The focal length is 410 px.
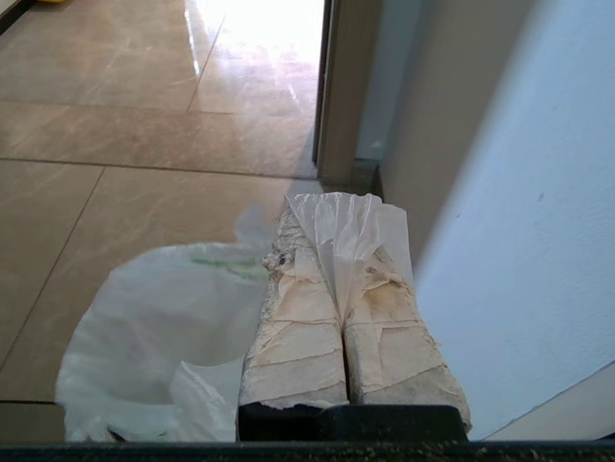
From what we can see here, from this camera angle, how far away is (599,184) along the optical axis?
0.936ft

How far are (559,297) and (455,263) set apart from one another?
8.15 inches

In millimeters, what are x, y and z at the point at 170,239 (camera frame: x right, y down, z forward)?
(-311, 20, 922)

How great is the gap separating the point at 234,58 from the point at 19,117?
693mm

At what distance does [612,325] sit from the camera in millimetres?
268

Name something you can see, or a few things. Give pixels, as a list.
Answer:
- trash bag (161,321)

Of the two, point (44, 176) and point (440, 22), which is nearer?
point (440, 22)

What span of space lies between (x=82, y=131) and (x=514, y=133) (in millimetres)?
1123

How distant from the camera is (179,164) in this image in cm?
107.2

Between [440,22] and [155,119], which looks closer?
[440,22]

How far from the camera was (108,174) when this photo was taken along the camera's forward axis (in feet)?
3.391

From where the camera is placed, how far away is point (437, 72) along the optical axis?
626 millimetres

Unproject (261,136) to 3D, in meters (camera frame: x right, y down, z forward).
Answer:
(-0.131, -0.263, 1.160)

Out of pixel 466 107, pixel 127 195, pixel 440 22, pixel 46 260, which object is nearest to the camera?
pixel 466 107

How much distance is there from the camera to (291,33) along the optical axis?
156.2 cm

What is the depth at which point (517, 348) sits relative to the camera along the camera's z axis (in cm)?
37.4

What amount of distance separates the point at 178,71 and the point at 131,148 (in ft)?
1.300

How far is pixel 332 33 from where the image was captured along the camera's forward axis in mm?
785
